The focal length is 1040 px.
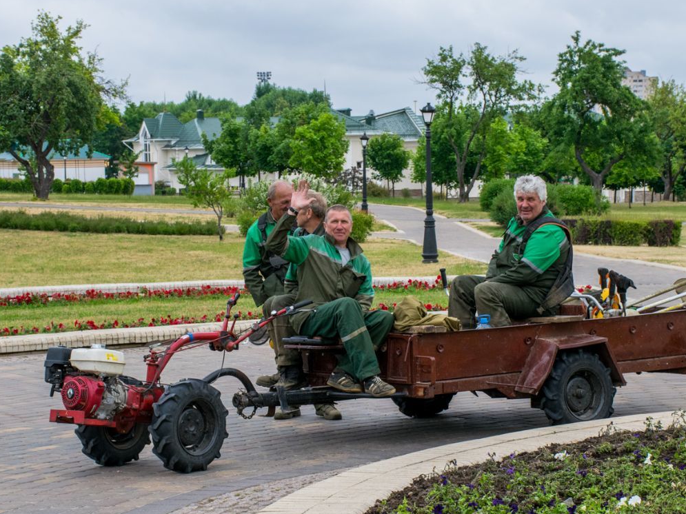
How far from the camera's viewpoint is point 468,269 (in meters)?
22.2

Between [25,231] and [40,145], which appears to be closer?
[25,231]

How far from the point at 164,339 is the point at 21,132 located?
51.2 metres

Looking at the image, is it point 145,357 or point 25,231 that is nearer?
point 145,357

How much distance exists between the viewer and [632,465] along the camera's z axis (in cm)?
535

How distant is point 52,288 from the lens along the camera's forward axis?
1776cm

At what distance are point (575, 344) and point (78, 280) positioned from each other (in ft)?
51.3

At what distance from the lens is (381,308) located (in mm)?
8510

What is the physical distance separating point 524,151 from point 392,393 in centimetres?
6808

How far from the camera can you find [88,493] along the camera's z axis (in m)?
6.14

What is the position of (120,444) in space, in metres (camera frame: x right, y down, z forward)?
(-1.48, 1.25, 6.88)

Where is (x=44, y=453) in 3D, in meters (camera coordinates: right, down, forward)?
(-2.11, 1.38, 7.28)

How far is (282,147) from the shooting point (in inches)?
2940

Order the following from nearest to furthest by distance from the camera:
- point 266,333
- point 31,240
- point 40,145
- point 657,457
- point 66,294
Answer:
point 657,457 → point 266,333 → point 66,294 → point 31,240 → point 40,145

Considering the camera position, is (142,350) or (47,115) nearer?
(142,350)

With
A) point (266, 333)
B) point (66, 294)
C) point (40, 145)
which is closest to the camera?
point (266, 333)

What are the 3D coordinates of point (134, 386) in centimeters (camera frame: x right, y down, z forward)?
(-136, 84, 674)

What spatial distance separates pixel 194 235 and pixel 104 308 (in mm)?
18647

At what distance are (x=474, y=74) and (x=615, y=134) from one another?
964 centimetres

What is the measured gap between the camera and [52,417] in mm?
6532

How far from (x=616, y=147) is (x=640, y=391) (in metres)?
60.4

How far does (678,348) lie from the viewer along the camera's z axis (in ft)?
27.2

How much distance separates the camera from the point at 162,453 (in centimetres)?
647
